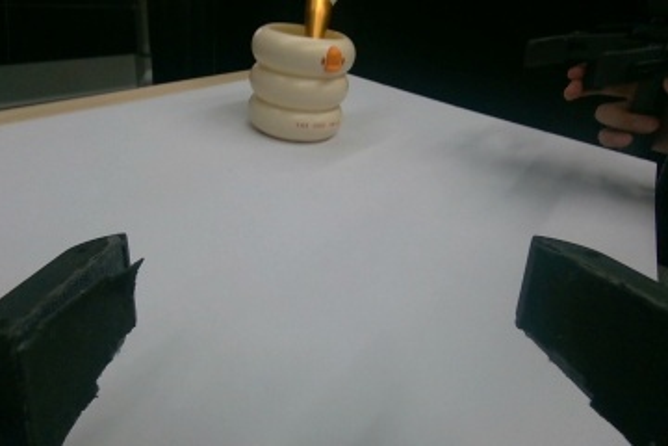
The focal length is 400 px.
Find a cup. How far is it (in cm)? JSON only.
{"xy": [299, 82], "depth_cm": 37.6}
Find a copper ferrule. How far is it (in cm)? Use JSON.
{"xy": [314, 23], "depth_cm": 39.5}
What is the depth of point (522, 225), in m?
0.327
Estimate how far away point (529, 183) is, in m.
0.400
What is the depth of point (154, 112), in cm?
44.1
